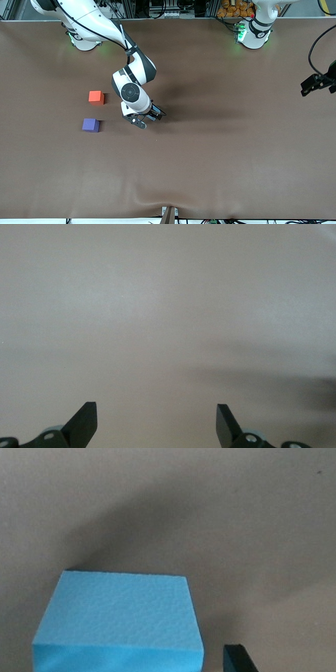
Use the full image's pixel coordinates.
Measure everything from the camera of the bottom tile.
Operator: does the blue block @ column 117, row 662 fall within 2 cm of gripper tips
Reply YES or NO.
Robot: NO
